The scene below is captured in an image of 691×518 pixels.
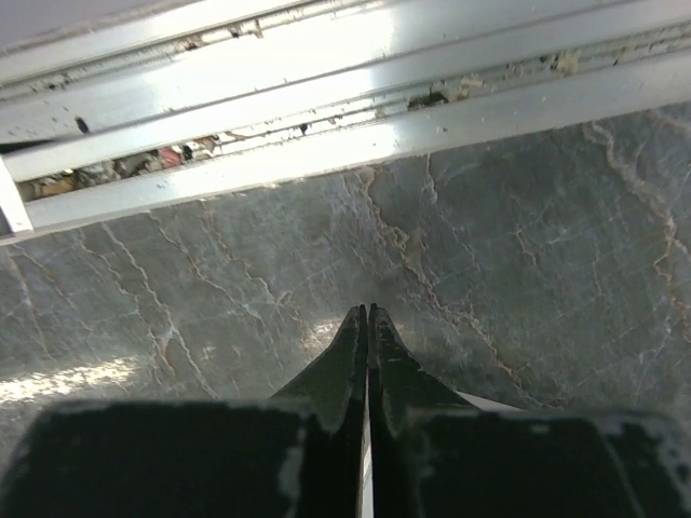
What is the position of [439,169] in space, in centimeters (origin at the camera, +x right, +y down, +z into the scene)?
(3.0, -2.8, 14.5)

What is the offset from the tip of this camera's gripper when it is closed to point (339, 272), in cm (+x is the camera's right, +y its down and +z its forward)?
(-0.9, -1.4, 1.1)

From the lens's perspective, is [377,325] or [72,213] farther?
[72,213]

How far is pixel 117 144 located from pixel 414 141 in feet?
0.355

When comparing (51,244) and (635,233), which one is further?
(51,244)

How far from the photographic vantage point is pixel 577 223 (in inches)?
5.69

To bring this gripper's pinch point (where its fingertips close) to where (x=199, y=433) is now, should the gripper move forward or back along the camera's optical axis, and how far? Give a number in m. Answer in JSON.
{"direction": "back", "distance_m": 0.116}

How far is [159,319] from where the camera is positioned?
0.575 ft

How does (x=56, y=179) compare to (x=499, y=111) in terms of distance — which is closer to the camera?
(x=499, y=111)

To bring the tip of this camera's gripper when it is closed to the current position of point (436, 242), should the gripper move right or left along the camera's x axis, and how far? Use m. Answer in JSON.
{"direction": "right", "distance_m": 0.023}

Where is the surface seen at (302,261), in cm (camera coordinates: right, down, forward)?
(-1.4, 0.1, 16.1)

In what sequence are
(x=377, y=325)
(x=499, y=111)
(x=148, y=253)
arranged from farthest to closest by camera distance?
(x=148, y=253)
(x=499, y=111)
(x=377, y=325)

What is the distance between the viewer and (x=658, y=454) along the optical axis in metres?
0.030

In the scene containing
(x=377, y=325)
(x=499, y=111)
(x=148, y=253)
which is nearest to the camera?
(x=377, y=325)

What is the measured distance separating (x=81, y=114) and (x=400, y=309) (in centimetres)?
14.2

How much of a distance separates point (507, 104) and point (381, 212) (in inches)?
2.07

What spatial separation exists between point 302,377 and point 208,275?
0.086 metres

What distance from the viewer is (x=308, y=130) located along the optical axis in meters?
0.166

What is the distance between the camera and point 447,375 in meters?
0.168

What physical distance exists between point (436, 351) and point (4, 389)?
17.2cm

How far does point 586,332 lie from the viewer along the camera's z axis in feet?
0.511

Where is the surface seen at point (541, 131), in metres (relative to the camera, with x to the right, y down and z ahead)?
(0.059, -0.039, 0.137)

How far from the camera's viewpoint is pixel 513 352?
16.1cm

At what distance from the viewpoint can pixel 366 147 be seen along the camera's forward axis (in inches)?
6.36

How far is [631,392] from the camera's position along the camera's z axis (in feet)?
0.527

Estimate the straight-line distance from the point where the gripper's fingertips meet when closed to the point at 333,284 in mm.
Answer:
20

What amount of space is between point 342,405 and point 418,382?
0.059 ft
